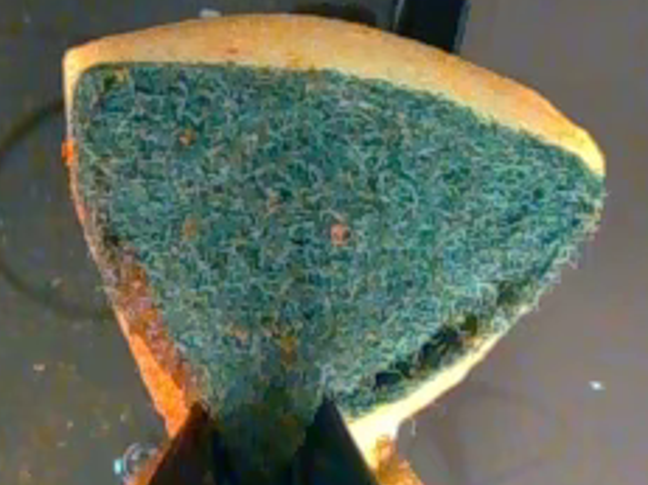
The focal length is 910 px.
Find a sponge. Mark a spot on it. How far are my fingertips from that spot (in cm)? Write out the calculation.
Where the fingertips would meet: pixel (264, 448), depth ≈ 9.5 cm
Sponge: pixel (340, 192), depth ≈ 8.6 cm
Forward = object depth - fingertip depth = 8.6 - 9.5 = -0.9 cm
Right of the fingertips ≈ 0.7 cm
Down from the fingertips ≈ -2.8 cm
Total distance = sqrt(forward^2 + right^2 + down^2) = sqrt((-0.9)^2 + 0.7^2 + (-2.8)^2) = 3.0 cm
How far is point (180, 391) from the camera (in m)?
0.09
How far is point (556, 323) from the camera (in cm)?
18.4
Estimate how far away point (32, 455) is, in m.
0.19
